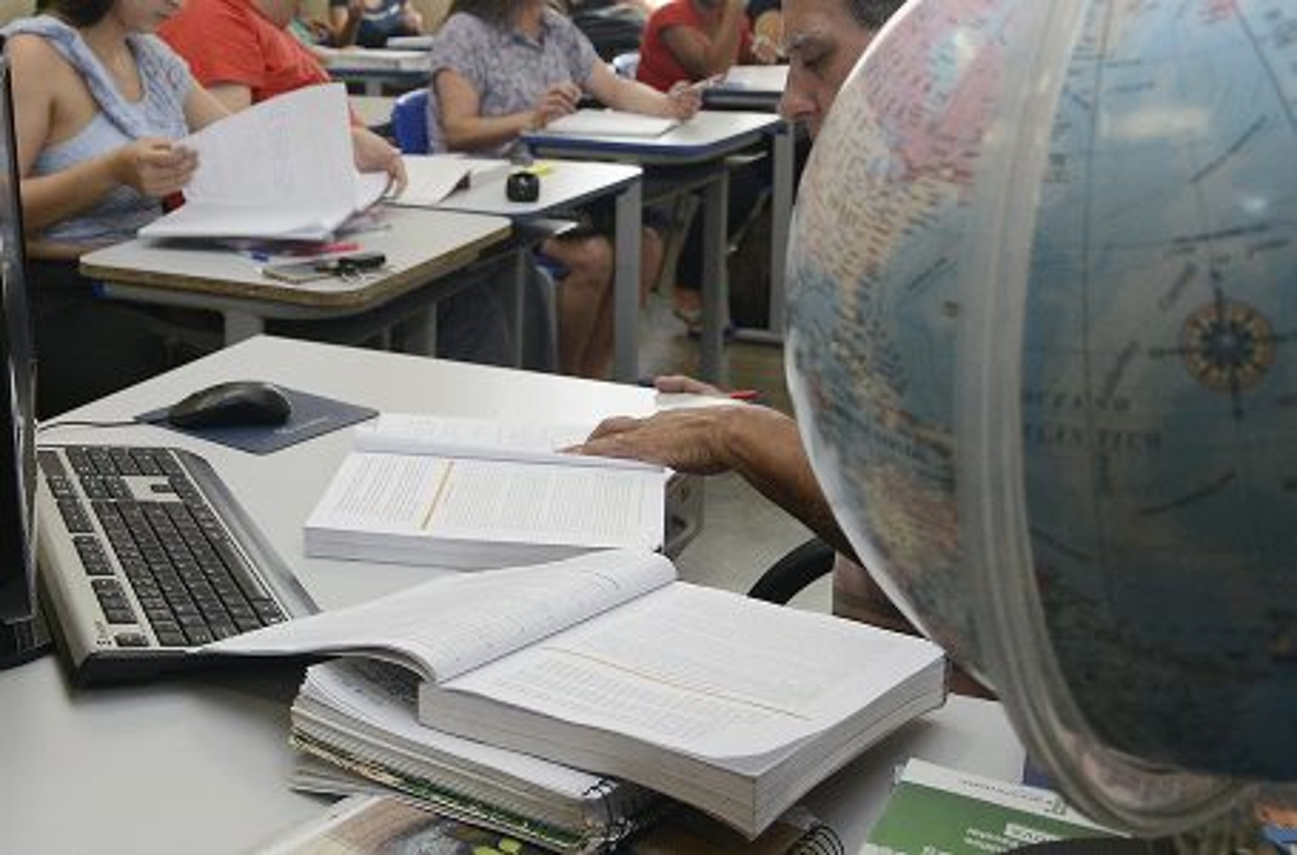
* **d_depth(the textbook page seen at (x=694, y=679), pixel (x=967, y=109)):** 0.34 m
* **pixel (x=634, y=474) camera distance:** 1.77 m
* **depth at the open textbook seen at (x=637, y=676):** 1.41 m
